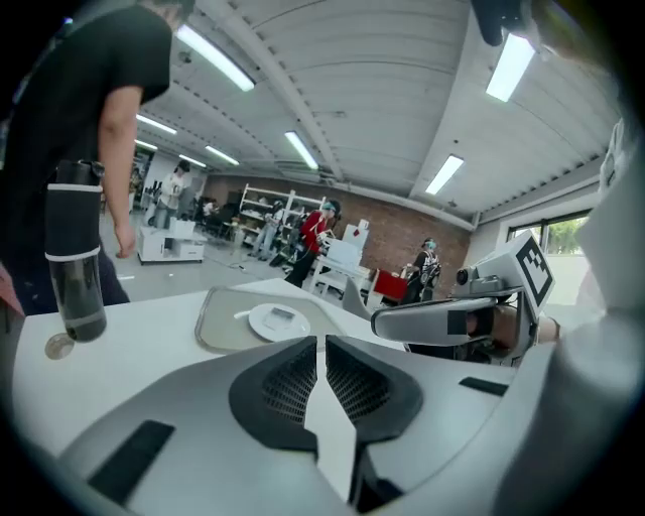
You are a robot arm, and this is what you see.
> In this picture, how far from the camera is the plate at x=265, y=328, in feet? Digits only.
1.1
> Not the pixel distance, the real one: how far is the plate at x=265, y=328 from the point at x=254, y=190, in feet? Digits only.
17.4
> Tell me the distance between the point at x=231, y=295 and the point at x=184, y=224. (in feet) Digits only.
7.7
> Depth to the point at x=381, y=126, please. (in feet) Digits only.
5.8
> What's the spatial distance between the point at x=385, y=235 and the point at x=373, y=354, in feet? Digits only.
13.4
